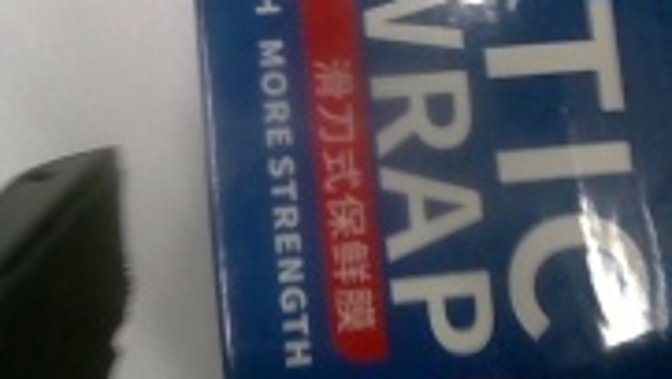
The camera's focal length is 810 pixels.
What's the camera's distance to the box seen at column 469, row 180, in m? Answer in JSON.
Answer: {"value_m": 0.085}
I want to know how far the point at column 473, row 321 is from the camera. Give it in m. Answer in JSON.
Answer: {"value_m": 0.084}
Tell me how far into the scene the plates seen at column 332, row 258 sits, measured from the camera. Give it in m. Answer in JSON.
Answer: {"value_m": null}
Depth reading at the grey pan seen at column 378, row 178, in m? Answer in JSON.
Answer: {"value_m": null}
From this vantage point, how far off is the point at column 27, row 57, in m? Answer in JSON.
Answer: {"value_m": 0.131}
